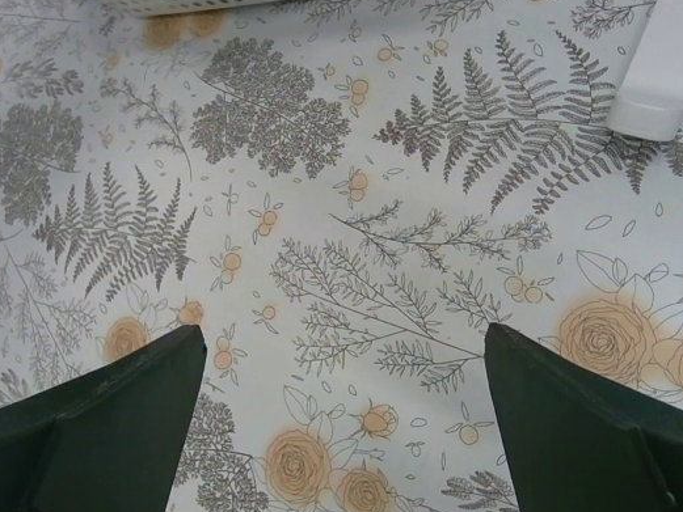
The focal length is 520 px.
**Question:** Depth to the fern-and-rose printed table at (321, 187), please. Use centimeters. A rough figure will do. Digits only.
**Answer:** 31

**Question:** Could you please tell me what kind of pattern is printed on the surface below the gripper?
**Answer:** Ferns, leafy sprigs and roses

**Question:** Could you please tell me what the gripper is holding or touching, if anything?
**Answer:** The gripper doesn't appear to be holding anything; its jaws are open and the space between them is empty.

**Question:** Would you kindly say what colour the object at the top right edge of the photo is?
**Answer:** White

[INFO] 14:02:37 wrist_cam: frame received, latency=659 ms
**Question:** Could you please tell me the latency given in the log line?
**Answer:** 659 ms

